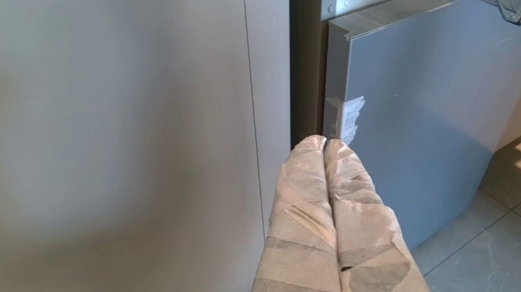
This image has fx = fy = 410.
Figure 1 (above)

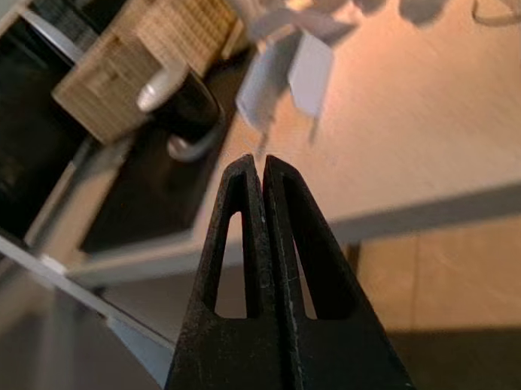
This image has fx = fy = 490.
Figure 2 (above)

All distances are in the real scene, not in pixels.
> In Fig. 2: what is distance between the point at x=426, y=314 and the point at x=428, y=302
My estimate is 3.3 cm.
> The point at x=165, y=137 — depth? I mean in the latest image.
The depth is 79.5 cm.
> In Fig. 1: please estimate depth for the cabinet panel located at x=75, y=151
It's about 49.8 cm away.
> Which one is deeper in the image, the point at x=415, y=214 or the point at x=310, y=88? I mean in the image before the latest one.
Probably the point at x=415, y=214.
